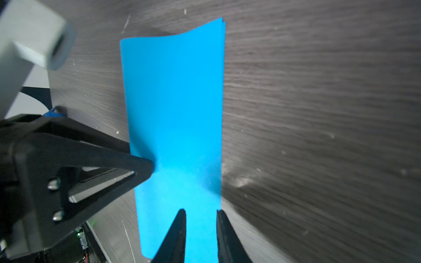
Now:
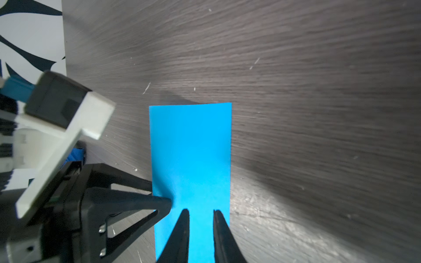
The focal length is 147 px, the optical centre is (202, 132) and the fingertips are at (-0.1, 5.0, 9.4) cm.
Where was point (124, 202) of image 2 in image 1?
[85, 155]
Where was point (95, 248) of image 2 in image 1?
[43, 209]
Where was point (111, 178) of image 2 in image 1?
[76, 134]
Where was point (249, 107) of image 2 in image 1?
[260, 24]
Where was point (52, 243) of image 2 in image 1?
out of view
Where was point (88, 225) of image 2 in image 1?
[28, 176]
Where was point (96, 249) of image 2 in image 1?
[46, 211]
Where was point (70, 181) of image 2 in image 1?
[11, 127]
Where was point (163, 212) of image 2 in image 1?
[142, 175]
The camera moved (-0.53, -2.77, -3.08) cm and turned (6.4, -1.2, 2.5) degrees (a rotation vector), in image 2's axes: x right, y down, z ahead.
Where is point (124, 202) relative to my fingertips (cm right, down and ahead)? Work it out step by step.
Same point in image 1: (85, 155)
Lens distortion: small
Without the rotation = (85, 155) rotated by (-6.4, 1.2, -2.5) degrees = (88, 177)
Disparity in x = 88 − 124 = -36 px
Pixels from centre = 88 − 202 = -114 px
Depth = (focal length × move right − pixels from centre × move ahead) / disparity = (147 × (-0.53) − (-114) × (-3.08)) / (-36) = (-77.91 − 351.12) / (-36) = -429.03 / (-36) = 11.9 cm
Right of the camera ≈ -6.3 cm
Down from the camera ≈ 5.3 cm
Offset = (right, down, depth) − fingertips = (-6.3, 5.3, 11.9) − (-0.1, 5.0, 9.4) = (-6.2, 0.3, 2.5) cm
Between the fingers? no
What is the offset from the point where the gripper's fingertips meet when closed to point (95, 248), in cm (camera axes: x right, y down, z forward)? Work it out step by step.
Same point in image 1: (43, 209)
Lens distortion: small
Without the rotation = (43, 209) rotated by (-6.4, 1.2, -2.5) degrees = (43, 237)
Disparity in x = 43 − 95 = -52 px
Pixels from centre = 43 − 202 = -159 px
Depth = (focal length × move right − pixels from centre × move ahead) / disparity = (147 × (-0.53) − (-159) × (-3.08)) / (-52) = (-77.91 − 489.72) / (-52) = -567.63 / (-52) = 10.9 cm
Right of the camera ≈ -8.0 cm
Down from the camera ≈ 8.1 cm
Offset = (right, down, depth) − fingertips = (-8.0, 8.1, 10.9) − (-0.1, 5.0, 9.4) = (-7.9, 3.1, 1.5) cm
Between the fingers? no
